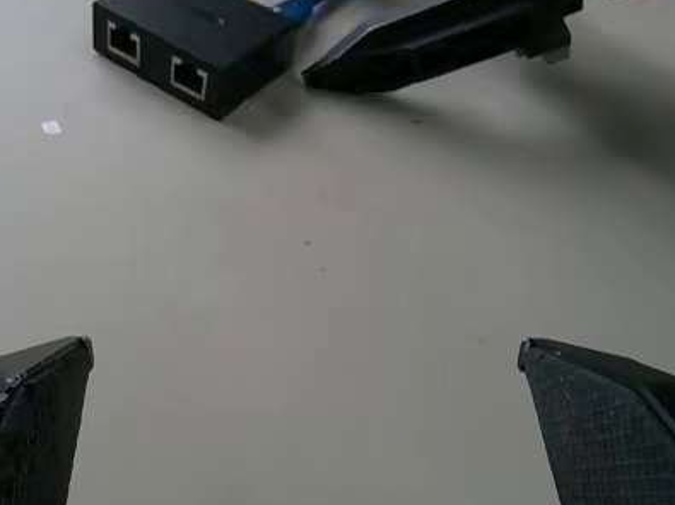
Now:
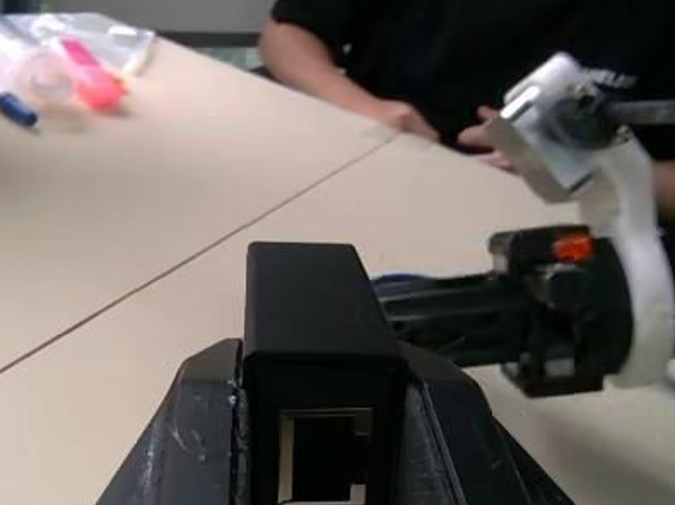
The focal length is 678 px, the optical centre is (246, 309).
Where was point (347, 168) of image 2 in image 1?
out of view
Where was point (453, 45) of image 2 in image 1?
out of view
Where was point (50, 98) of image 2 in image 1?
out of view
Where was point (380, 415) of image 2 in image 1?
on the gripper
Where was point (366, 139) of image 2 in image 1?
out of view
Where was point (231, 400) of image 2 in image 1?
on the gripper
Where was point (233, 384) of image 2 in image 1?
on the gripper
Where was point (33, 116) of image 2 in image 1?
out of view
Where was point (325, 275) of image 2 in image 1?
on the gripper
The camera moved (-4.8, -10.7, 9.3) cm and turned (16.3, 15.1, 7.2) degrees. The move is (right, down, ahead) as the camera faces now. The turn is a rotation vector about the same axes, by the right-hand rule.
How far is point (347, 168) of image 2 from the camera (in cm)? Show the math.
In image 1: out of view, so can't triangulate
Depth by eye ≈ 55.3 cm
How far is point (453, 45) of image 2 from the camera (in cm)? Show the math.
In image 1: out of view, so can't triangulate
Depth by eye ≈ 82.7 cm
